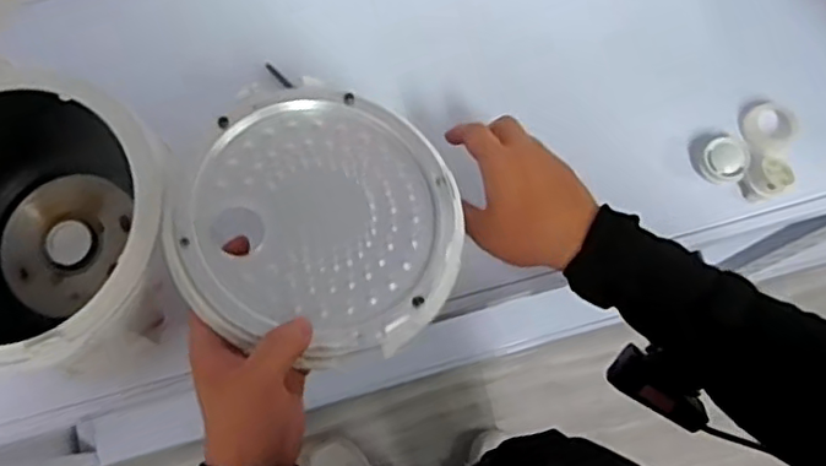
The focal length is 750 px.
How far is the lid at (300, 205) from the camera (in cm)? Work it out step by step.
Endpoints: (162, 226), (463, 226)
Real span: about 20.4 cm
Apparent span = 463 - 162 = 301 px
Depth = focal length * real span / apparent span = 750 * 20.4 / 301 = 50.8 cm
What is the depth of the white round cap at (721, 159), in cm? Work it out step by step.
Endpoints: (701, 160), (748, 160)
Real span: about 4.2 cm
Apparent span = 748 - 701 = 47 px
Depth = focal length * real span / apparent span = 750 * 4.2 / 47 = 67.0 cm
